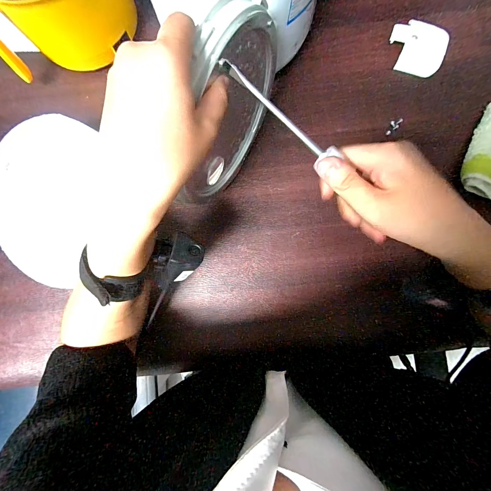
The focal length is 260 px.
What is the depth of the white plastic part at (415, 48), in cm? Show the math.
Opposite edges: (389, 39), (445, 54)
True span ≈ 8.4 cm
Span in pixels = √((445 - 389)² + (54 - 39)²) = 58 px
Depth = focal length × true span / span in pixels = 260 × 8.4 / 58 = 37.7 cm
